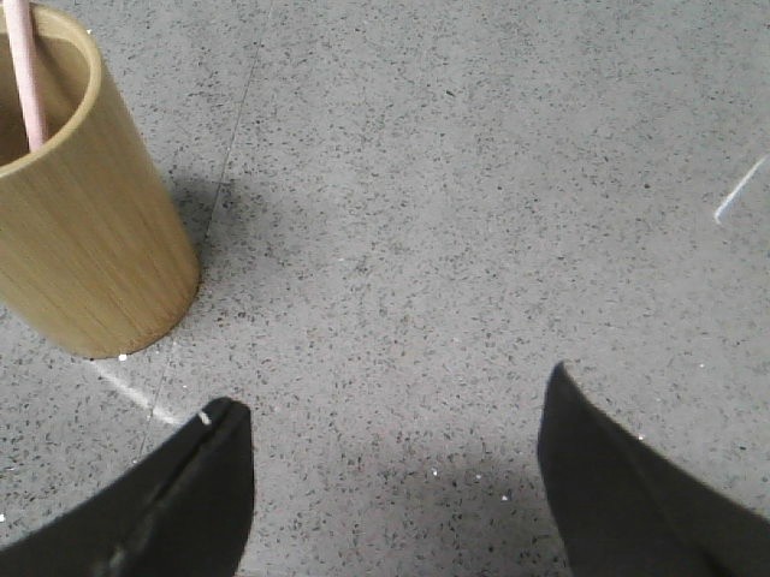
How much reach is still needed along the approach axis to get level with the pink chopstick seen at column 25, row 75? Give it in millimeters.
121 mm or so.
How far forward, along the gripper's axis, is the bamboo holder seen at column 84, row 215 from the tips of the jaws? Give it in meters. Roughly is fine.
About 0.09 m along the axis.
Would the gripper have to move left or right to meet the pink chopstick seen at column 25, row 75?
The answer is left.
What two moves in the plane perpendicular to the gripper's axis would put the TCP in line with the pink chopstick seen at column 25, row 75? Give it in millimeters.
It's 128 mm to the left and 63 mm up.
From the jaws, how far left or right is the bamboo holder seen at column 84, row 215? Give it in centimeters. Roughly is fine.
About 10 cm to the left.
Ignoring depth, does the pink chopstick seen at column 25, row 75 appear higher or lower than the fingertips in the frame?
The pink chopstick seen at column 25, row 75 is higher in the frame.
